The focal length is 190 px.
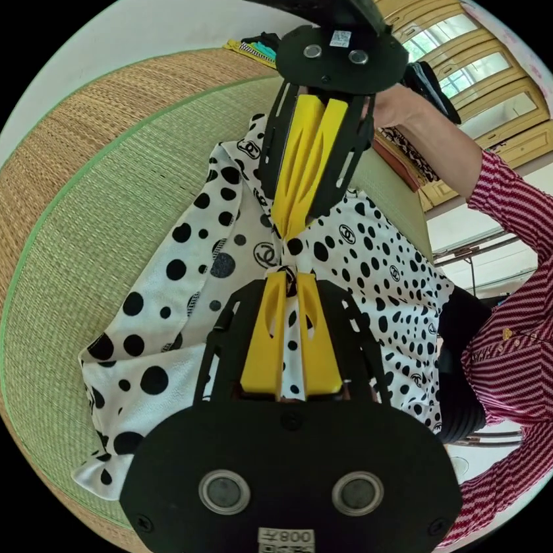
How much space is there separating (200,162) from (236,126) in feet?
0.378

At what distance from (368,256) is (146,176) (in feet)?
1.174

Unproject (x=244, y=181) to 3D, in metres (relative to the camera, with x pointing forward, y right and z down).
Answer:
(0.223, -0.043, -0.122)

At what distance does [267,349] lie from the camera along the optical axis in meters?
0.075

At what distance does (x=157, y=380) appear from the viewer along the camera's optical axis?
12.5 cm

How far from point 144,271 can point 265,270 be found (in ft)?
0.411

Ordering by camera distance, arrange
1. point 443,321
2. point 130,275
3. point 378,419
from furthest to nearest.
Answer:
point 443,321 → point 130,275 → point 378,419

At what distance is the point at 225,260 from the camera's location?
0.628 ft

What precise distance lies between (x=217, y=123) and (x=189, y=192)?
15.5 cm

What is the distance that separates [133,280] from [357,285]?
0.289 meters

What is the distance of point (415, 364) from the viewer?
0.288 meters

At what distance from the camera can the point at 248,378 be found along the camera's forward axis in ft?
0.211

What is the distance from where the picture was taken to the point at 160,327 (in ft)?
0.476

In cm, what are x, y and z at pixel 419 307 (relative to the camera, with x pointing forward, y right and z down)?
(32.5, 30.9, 6.7)

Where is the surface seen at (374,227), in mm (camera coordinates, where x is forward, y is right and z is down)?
(342, 199, -102)

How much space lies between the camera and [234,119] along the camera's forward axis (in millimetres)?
251

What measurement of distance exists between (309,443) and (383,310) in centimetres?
29.8

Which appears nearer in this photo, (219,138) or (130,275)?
(130,275)

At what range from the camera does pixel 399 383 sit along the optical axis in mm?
255

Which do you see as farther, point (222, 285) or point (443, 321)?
point (443, 321)

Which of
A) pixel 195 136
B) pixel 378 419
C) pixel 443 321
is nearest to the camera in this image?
pixel 378 419

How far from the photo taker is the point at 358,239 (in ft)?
1.013

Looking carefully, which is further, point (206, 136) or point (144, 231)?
point (206, 136)
